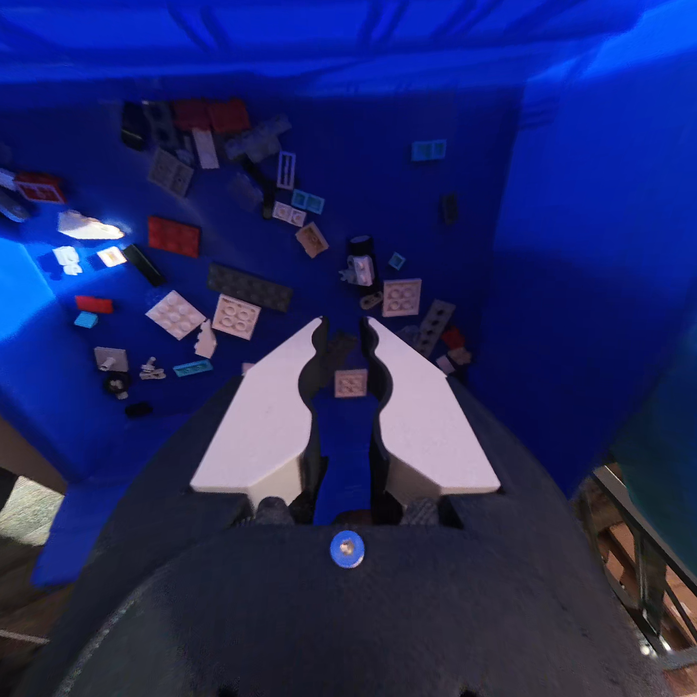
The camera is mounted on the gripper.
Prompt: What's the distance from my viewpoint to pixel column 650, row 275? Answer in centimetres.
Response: 10.4 centimetres

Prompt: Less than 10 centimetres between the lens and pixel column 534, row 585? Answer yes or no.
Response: yes

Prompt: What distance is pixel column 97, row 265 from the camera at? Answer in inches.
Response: 6.4 inches

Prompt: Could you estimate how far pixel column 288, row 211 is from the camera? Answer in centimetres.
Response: 15.5 centimetres

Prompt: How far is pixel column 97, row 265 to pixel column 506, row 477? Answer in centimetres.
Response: 21.4 centimetres

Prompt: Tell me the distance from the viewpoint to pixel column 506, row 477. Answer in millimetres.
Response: 67 millimetres

